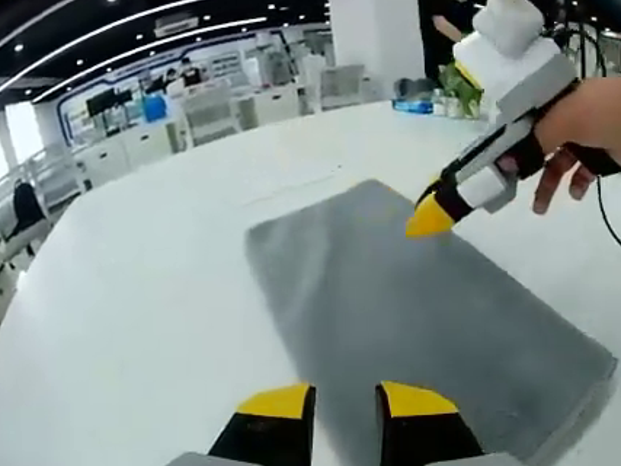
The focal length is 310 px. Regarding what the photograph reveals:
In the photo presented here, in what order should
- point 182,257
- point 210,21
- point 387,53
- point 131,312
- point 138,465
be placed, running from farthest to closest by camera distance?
point 210,21
point 387,53
point 182,257
point 131,312
point 138,465

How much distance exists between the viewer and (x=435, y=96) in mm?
835

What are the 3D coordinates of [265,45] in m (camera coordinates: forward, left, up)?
(5.616, 1.090, 3.910)

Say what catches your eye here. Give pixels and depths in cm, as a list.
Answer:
- round white table [121,284]: 34.2 cm
- grey folded terry towel [412,306]: 23.6 cm

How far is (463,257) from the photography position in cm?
27.6

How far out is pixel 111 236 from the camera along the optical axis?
0.480 m

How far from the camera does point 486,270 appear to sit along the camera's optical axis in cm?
25.3

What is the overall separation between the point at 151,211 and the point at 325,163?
1.130ft

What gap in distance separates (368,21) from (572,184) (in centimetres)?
348.1

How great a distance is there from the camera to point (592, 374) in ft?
0.432

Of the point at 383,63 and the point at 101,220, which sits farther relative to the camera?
the point at 383,63

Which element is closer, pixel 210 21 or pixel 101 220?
pixel 101 220

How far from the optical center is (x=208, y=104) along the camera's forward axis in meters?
2.400

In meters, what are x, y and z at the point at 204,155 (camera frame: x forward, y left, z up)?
(0.829, 0.308, 0.220)

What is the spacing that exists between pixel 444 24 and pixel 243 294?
5.849 ft

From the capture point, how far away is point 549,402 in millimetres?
131

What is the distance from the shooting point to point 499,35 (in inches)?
5.16

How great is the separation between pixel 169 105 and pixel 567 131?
3324 millimetres
